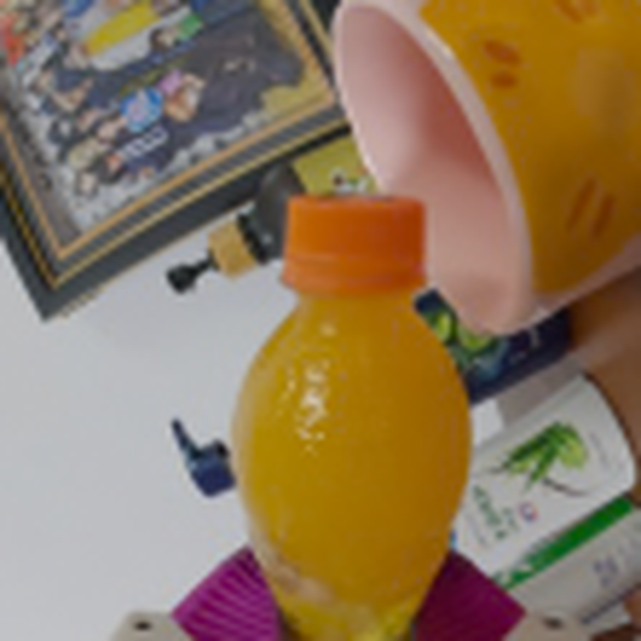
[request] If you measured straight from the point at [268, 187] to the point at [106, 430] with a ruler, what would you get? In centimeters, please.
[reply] 33.1 centimeters
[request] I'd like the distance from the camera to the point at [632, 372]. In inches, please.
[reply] 9.0 inches
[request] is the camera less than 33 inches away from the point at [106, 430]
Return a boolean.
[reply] true
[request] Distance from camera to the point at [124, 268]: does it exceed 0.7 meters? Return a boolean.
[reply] false
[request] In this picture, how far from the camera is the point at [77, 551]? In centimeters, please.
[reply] 52.0 centimeters
